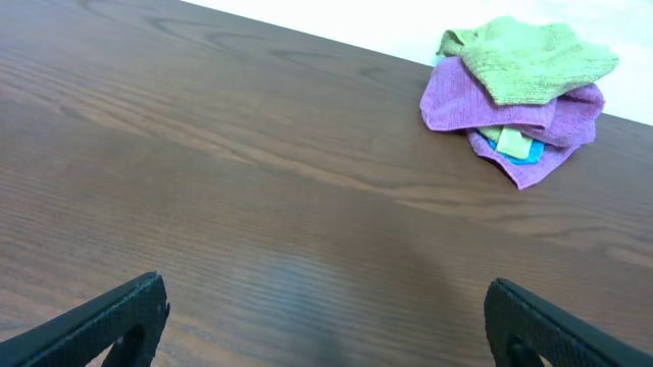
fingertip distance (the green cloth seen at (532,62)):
407 millimeters
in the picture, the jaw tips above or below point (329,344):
above
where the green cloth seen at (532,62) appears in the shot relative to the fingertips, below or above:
above
